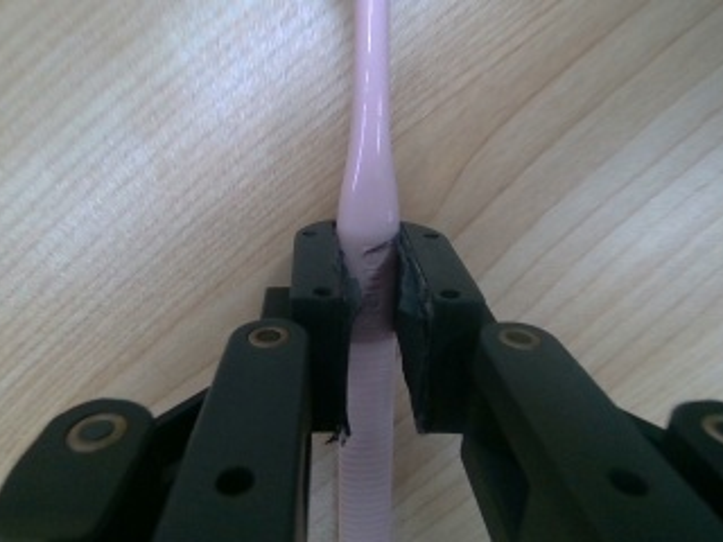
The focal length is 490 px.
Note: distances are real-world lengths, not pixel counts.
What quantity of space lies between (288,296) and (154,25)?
0.064 m

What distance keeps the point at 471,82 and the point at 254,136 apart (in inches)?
1.95

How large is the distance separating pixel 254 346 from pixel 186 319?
0.049 metres

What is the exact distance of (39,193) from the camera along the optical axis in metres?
0.105

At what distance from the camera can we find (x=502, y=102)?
0.366ft

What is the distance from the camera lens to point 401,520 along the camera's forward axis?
133mm

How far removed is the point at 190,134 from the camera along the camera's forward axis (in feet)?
0.347

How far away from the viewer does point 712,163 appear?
0.120 meters

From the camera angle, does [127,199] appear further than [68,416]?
Yes

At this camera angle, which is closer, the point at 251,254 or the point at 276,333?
the point at 276,333

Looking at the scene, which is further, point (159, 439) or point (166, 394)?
point (166, 394)

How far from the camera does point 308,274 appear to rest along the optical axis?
8.4cm

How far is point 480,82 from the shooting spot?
110mm

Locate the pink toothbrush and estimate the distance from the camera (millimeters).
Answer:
(367, 145), 91 millimeters

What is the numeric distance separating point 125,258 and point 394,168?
64mm

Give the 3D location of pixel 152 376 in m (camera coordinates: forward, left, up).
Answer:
(0.117, 0.051, -0.026)

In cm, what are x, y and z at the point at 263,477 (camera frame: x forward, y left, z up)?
(5.1, 1.0, -2.2)

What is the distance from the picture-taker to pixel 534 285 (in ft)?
0.400
